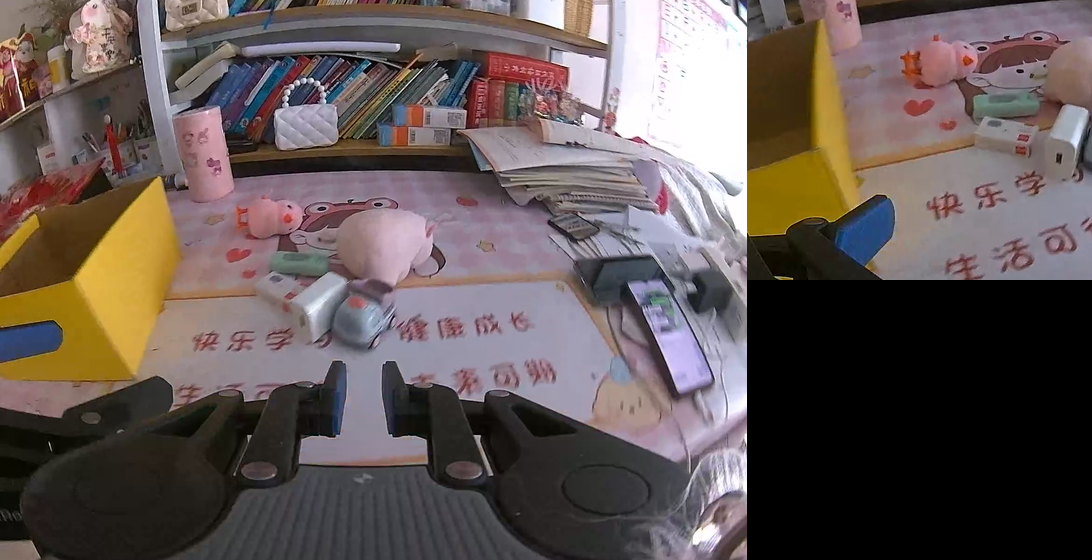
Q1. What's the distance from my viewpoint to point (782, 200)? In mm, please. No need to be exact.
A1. 210 millimeters

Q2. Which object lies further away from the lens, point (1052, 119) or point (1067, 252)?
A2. point (1052, 119)

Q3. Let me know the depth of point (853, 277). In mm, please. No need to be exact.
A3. 77 millimeters

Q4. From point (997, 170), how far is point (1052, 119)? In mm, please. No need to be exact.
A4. 92 millimeters

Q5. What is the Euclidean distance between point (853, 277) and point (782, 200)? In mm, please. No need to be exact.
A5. 148 millimeters

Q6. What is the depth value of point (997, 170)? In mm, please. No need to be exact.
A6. 336 millimeters

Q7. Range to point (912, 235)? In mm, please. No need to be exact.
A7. 295 millimeters

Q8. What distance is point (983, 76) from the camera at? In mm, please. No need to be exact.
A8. 464 millimeters

